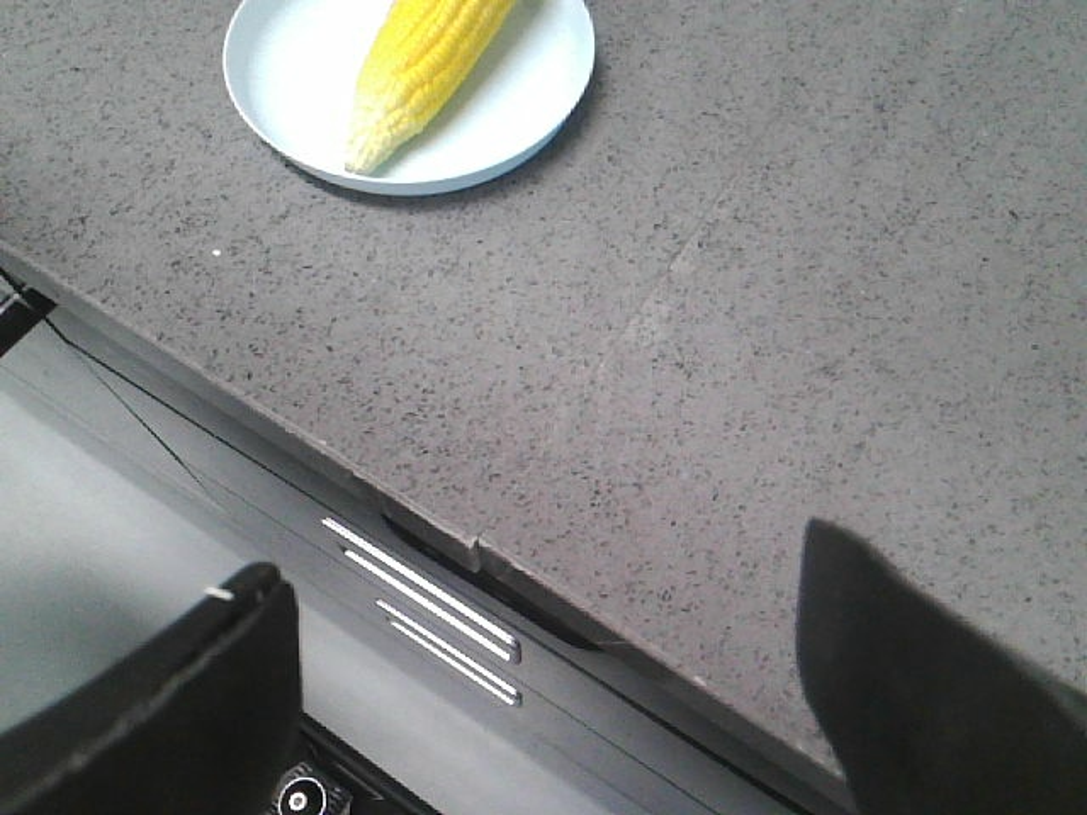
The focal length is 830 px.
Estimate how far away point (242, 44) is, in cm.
42.4
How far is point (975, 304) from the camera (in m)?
0.377
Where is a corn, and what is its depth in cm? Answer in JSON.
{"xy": [428, 46], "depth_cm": 39.0}
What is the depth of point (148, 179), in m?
0.402
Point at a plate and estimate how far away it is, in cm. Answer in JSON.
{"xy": [292, 51], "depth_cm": 43.7}
